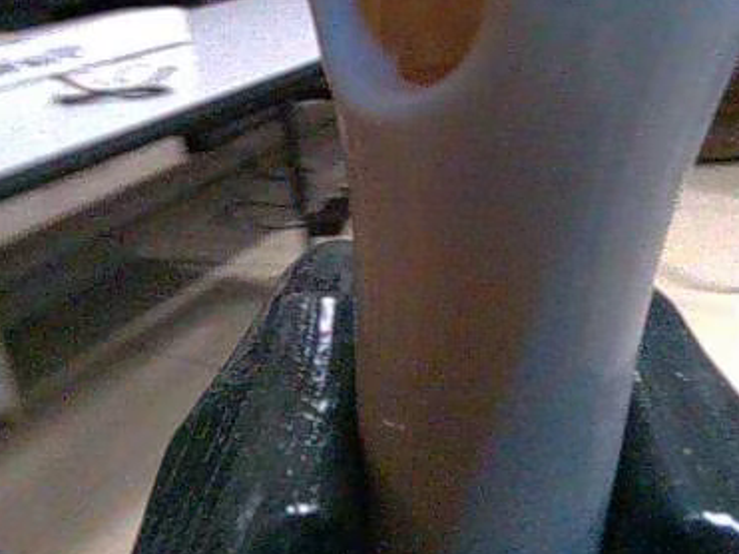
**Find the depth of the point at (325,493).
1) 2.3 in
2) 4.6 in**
1)

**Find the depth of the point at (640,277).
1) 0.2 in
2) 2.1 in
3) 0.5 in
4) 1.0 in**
2)

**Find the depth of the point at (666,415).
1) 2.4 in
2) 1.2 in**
1)

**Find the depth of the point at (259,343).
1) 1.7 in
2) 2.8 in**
2)

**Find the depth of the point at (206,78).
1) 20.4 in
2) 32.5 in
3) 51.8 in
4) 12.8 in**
2)

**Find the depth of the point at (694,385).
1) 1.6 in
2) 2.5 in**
2)

